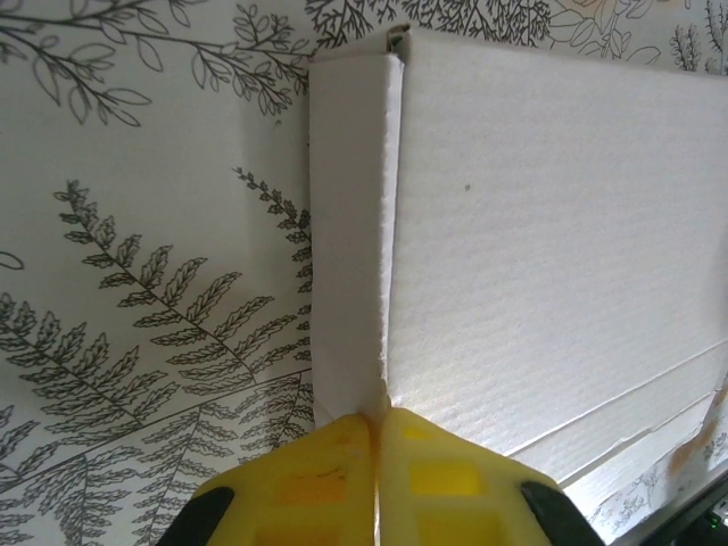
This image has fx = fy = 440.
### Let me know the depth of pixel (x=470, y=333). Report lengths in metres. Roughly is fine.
0.10 metres

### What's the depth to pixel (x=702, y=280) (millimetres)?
172 millimetres

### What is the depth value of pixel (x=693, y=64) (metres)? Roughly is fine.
0.16 metres

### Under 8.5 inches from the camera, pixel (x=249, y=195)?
yes

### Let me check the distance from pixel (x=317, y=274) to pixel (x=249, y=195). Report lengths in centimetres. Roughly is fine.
2 centimetres

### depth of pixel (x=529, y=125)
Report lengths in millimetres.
90 millimetres

